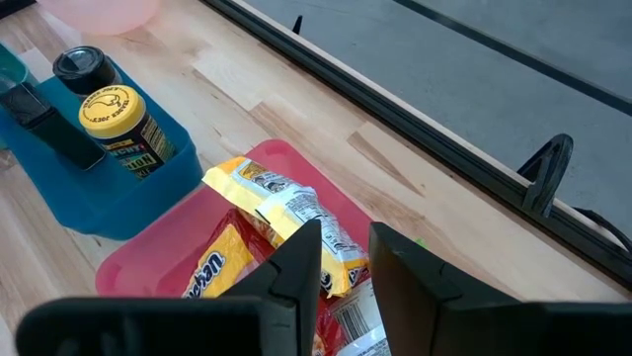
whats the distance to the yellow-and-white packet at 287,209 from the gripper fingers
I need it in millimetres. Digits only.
95
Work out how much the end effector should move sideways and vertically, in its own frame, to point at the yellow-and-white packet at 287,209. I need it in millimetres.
29 to the left, 31 down
